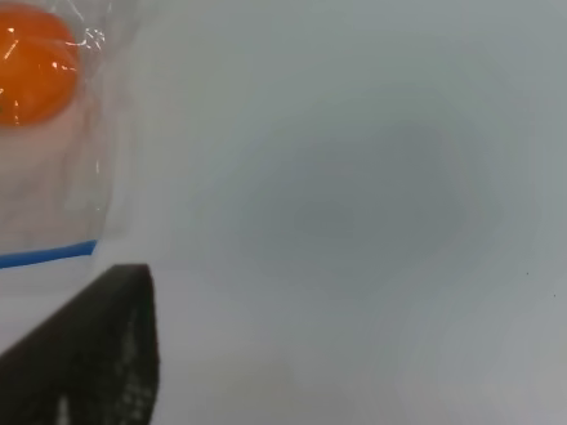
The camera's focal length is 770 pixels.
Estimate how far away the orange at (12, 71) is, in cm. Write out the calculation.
Physical size ~ 7.6 cm
Opposite edges: (3, 125), (24, 3)
Size in pixels = sqrt((24 - 3)**2 + (125 - 3)**2) = 124 px
Distance from the camera = focal length * physical size / size in pixels = 770 * 7.6 / 124 = 47.2 cm
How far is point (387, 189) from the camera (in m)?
0.438
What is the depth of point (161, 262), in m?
0.431
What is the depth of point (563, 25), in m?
0.502
